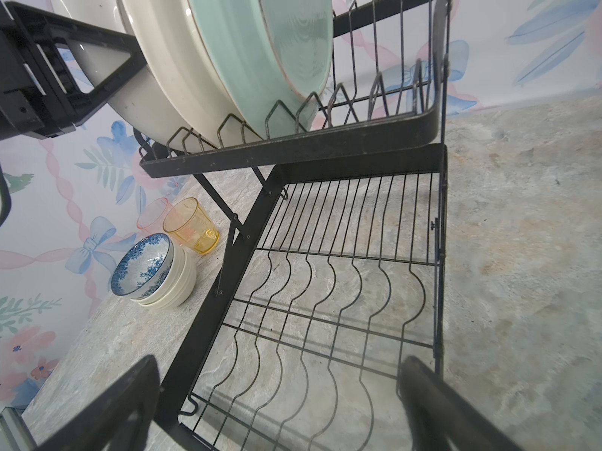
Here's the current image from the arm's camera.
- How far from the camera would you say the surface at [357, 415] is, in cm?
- 27.1 cm
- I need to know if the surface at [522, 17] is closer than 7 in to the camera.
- no
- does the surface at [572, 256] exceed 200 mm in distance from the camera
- yes
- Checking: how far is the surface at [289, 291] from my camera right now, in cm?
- 38.9 cm
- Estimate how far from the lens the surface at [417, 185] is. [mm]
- 413 mm
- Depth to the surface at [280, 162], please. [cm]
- 17.7 cm
